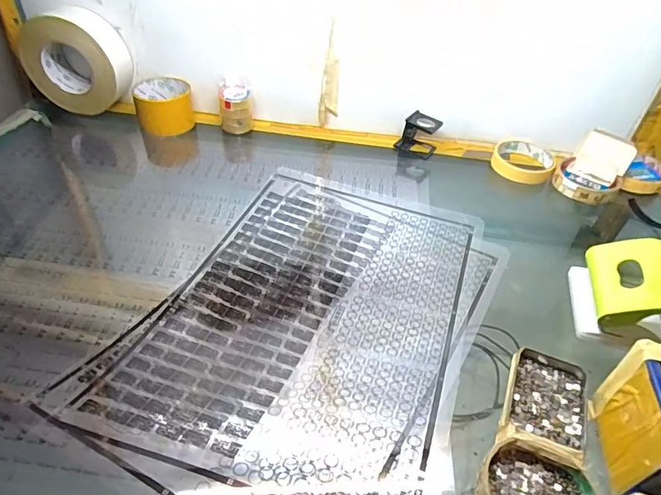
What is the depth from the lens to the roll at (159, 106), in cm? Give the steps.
Opposite edges: (134, 107), (192, 107)
Real size across the line of sight ≈ 8.7 cm
Size in pixels = 192 − 134 = 58 px
Focal length ≈ 460 px
Distance from the camera = focal length × real size ÷ size in pixels = 460 × 8.7 ÷ 58 = 69.0 cm
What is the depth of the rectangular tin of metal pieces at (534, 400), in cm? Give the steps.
Opposite edges: (562, 360), (543, 451)
Real size across the line of sight ≈ 7.8 cm
Size in pixels = √((562 − 543)² + (451 − 360)²) = 93 px
Distance from the camera = focal length × real size ÷ size in pixels = 460 × 7.8 ÷ 93 = 38.6 cm
